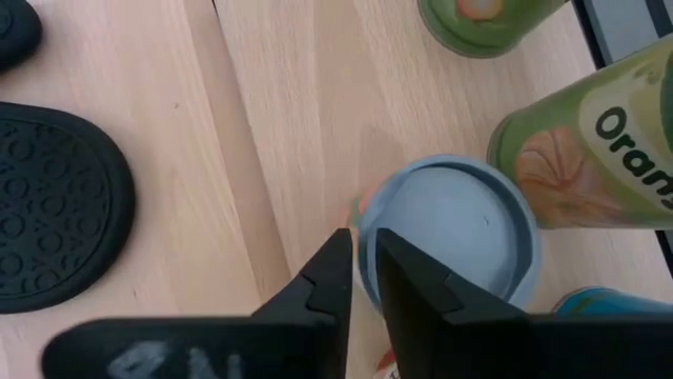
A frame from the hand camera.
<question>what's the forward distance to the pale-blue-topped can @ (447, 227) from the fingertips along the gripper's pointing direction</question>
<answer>I'd say 13 millimeters.</answer>
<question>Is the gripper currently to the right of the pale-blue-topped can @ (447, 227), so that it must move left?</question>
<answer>No.</answer>
